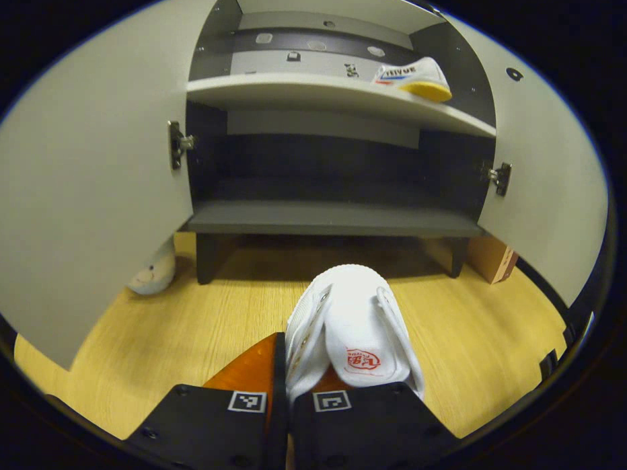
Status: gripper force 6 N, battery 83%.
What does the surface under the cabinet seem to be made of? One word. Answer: Wood
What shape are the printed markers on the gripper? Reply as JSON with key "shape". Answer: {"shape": "square"}
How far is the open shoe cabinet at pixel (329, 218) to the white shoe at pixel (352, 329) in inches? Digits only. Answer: 8.0
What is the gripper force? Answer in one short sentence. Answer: The gripper force is 6 N.
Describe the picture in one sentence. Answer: A gripper holds a white item with a red logo in front of an open cabinet that has a white shoe with a yellow sole on its shelf.
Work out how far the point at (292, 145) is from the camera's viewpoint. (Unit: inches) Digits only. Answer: 19.2
